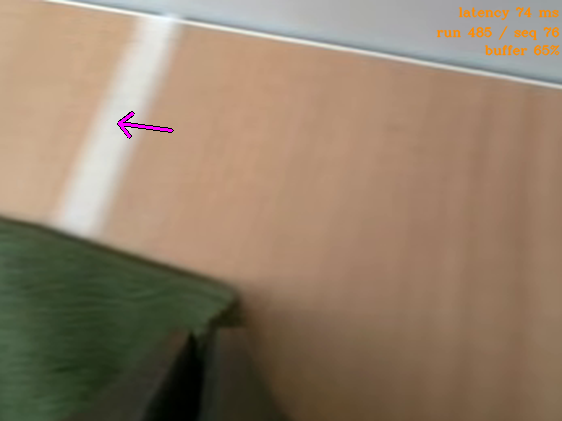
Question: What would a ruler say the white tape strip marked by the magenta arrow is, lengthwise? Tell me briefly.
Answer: Best guess, 65mm.

